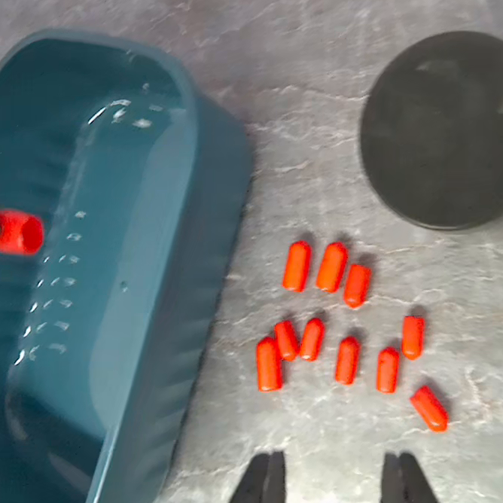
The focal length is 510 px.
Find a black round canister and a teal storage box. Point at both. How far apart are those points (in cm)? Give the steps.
Black round canister: pixel (455, 131), depth: about 17.9 cm
Teal storage box: pixel (70, 306), depth: about 32.3 cm
Offset in the image plane: about 22.6 cm
Depth offset = 32.3 - 17.9 = 14.4 cm
Distance = sqrt(offset in the image plane^2 + depth offset^2) = sqrt(22.6^2 + 14.4^2) = 26.8 cm
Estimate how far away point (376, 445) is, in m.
0.23
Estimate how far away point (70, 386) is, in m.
0.31
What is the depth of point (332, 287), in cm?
24.6
